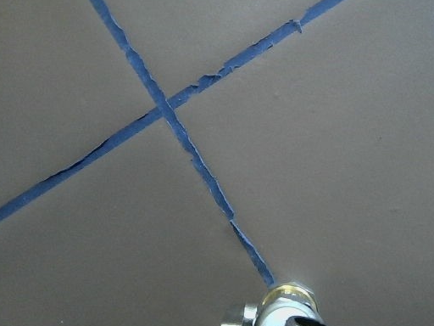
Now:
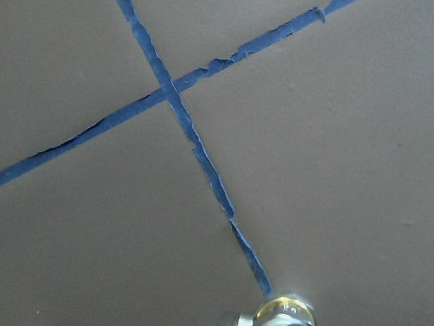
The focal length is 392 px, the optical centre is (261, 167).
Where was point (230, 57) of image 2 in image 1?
[217, 72]
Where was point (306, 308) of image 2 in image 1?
[306, 293]
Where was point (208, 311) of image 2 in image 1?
[218, 307]
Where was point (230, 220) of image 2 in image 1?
[231, 221]
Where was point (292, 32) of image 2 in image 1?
[273, 45]
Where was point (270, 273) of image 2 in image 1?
[272, 267]
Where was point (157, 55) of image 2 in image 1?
[151, 77]
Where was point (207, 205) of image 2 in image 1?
[208, 209]
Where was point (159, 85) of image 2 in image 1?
[155, 104]
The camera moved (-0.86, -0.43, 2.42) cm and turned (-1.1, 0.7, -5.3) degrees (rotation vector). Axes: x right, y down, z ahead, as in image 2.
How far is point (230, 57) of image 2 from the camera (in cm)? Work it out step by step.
In image 1: (217, 72)
Lens distortion: small
With the camera's turn undone = (217, 72) rotated by (1.1, -0.7, 5.3) degrees = (221, 60)
Parallax in x = 221 - 230 = -9 px, too small to triangulate
Estimated depth ≈ 29.4 cm
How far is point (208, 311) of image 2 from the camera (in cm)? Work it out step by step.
In image 1: (218, 307)
Lens distortion: small
With the camera's turn undone = (218, 307) rotated by (1.1, -0.7, 5.3) degrees = (201, 294)
Parallax in y = 294 - 311 = -17 px
Pixels from centre = 294 - 167 = 127 px
Depth = (focal length * move down - pixels from centre * move ahead) / parallax = (392 * (-0.43) - 127 * 2.42) / (-17) = (-168.56 - 307.34) / (-17) = -475.9 / (-17) = 28.0 cm
